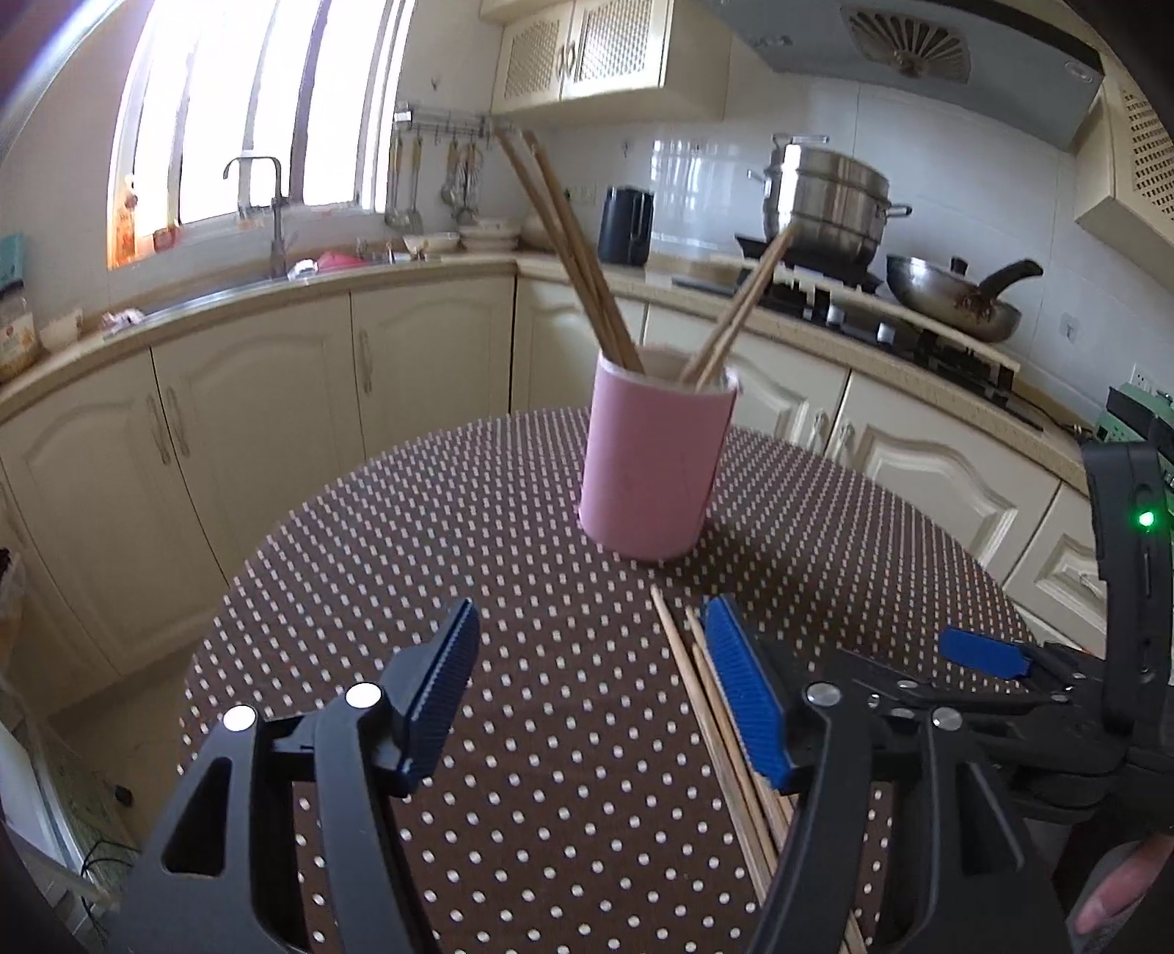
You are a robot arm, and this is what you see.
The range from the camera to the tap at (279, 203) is 816 millimetres.
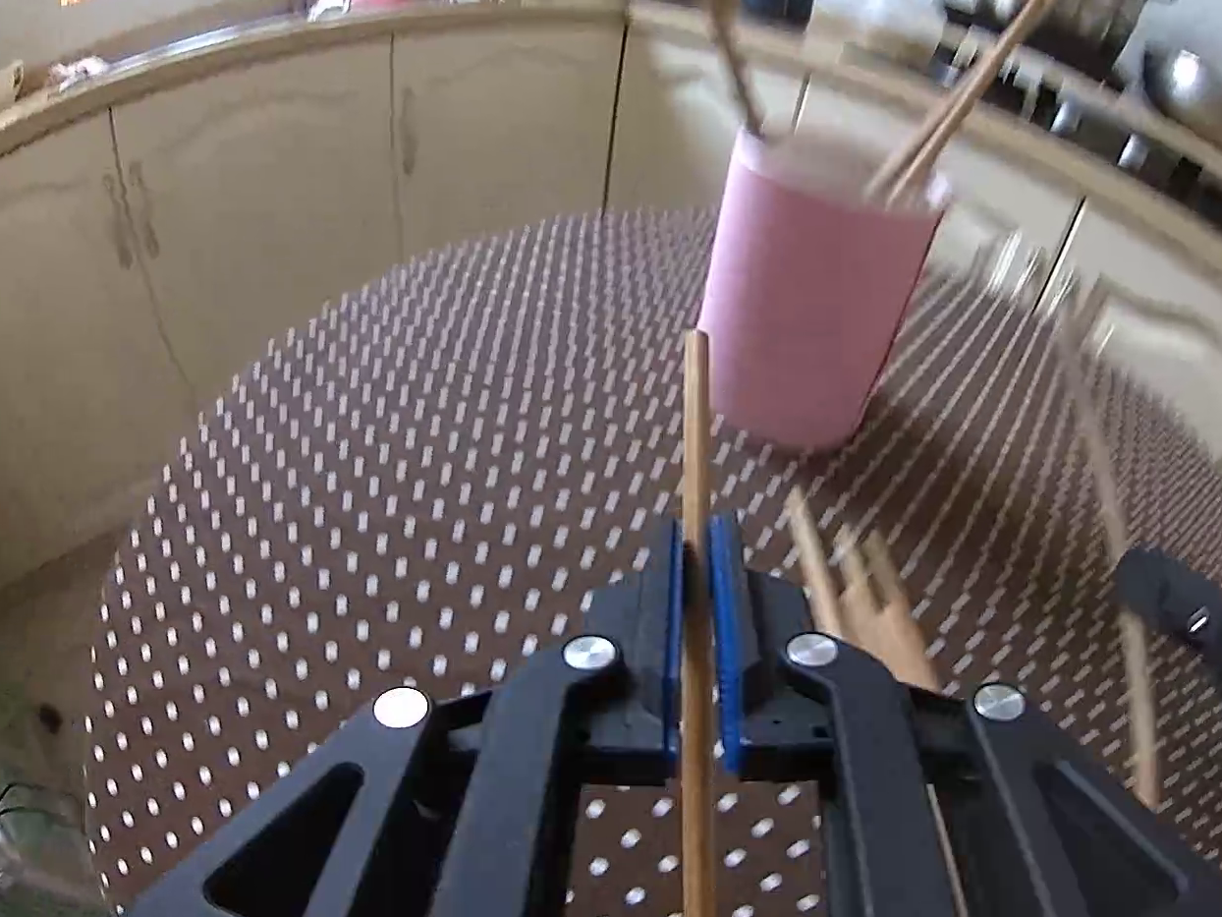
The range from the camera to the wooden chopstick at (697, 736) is 106 millimetres.
